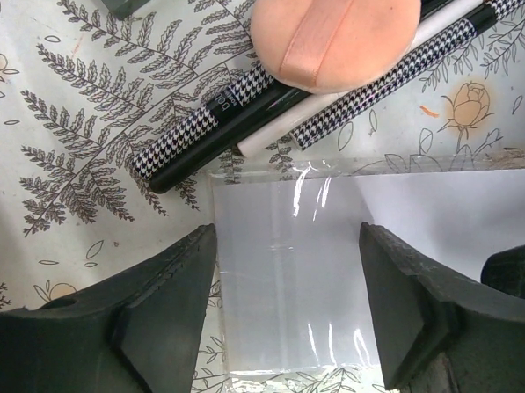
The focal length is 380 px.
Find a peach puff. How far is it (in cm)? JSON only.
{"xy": [332, 24], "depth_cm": 12.6}
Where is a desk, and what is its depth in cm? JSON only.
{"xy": [30, 112], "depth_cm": 14.1}
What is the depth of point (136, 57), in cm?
14.4
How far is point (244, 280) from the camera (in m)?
0.154
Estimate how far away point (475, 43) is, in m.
0.158
